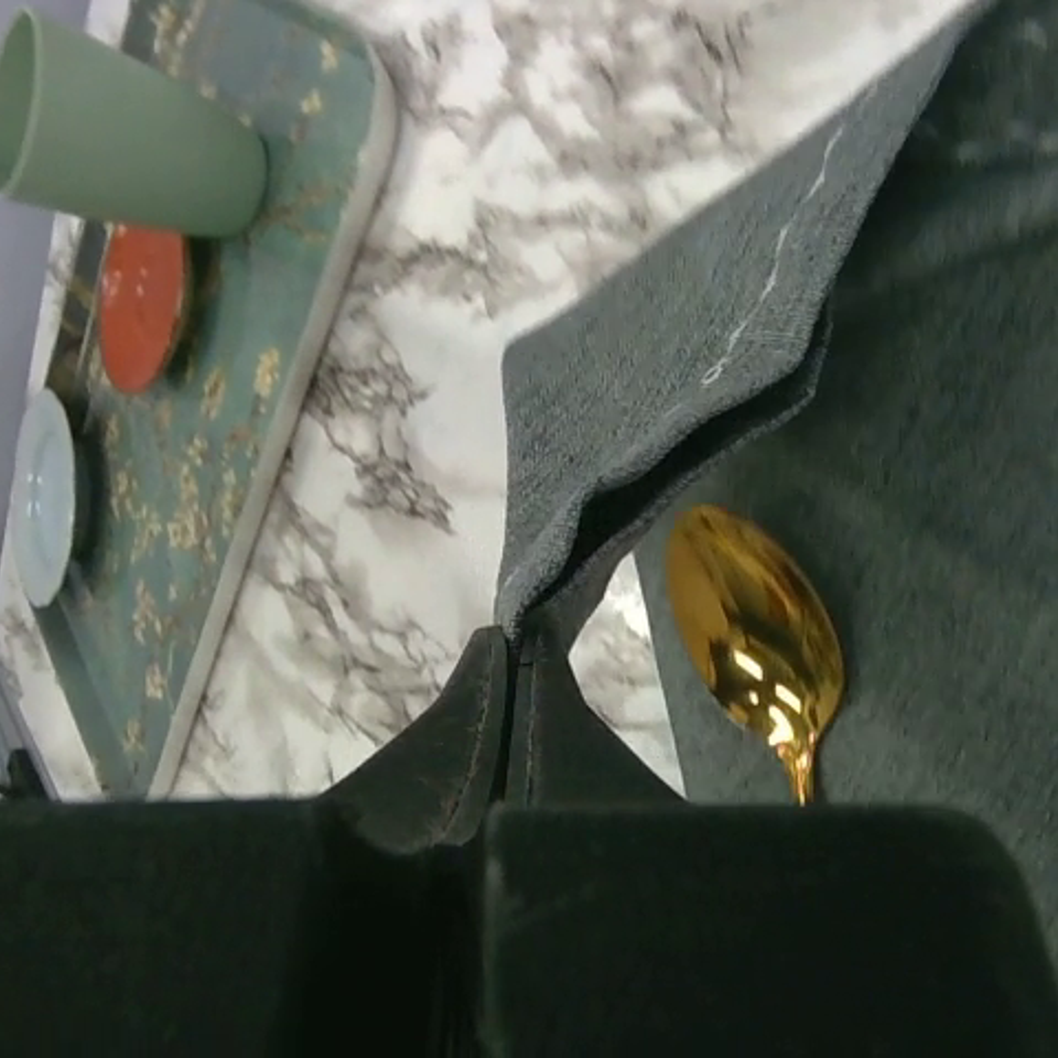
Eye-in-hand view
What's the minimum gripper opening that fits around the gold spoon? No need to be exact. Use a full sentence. Edge to edge, the gold spoon spans 0.04 meters.
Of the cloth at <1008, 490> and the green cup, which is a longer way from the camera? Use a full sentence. As for the cloth at <1008, 490> and the green cup, the farther away is the green cup.
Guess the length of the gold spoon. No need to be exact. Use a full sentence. Judging from the image, the gold spoon is about 0.07 meters long.
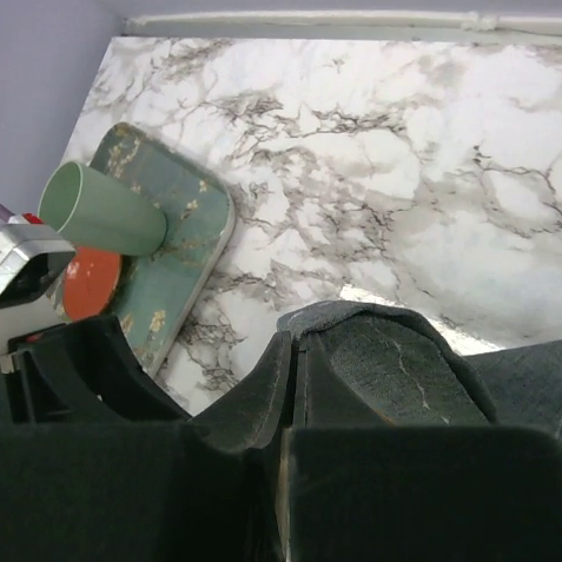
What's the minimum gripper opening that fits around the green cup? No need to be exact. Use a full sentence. Edge to edge, the green cup spans 0.07 meters.
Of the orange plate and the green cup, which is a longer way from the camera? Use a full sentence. As for the orange plate and the green cup, the farther away is the orange plate.
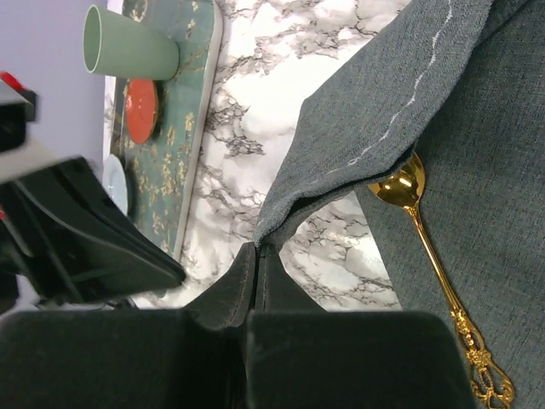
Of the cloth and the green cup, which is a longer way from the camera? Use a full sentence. As for the cloth and the green cup, the farther away is the green cup.
